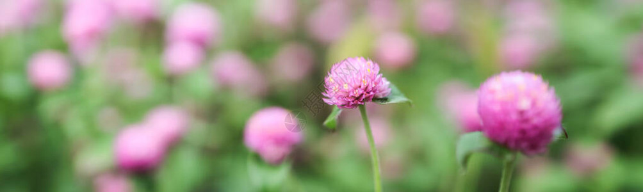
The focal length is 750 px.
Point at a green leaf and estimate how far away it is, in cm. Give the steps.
Position in the image: (477, 146)
Edge pixels: (455, 148), (508, 150)
Span in pixels = sqrt((508 - 455)**2 + (150 - 148)**2) = 53 px
True span ~ 1.3 cm
Distance = focal length * true span / span in pixels = 750 * 1.3 / 53 = 18.4 cm
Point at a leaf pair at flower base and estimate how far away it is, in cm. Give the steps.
Position in the image: (381, 101)
Edge pixels: (323, 121), (403, 93)
Span in pixels = sqrt((403 - 323)**2 + (121 - 93)**2) = 85 px
True span ~ 2.4 cm
Distance = focal length * true span / span in pixels = 750 * 2.4 / 85 = 21.2 cm
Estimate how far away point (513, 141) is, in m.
0.188
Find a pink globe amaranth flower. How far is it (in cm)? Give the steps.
Position in the image: (519, 111)
Edge pixels: (485, 80), (551, 140)
Span in pixels = sqrt((551 - 485)**2 + (140 - 80)**2) = 89 px
True span ~ 2.2 cm
Distance = focal length * true span / span in pixels = 750 * 2.2 / 89 = 18.5 cm
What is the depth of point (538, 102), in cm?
19.0
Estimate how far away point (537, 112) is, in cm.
18.9
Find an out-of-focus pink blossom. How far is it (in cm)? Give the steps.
Position in the image: (271, 134)
Edge pixels: (257, 112), (285, 157)
Span in pixels = sqrt((285 - 257)**2 + (157 - 112)**2) = 53 px
True span ~ 2.2 cm
Distance = focal length * true span / span in pixels = 750 * 2.2 / 53 = 31.1 cm
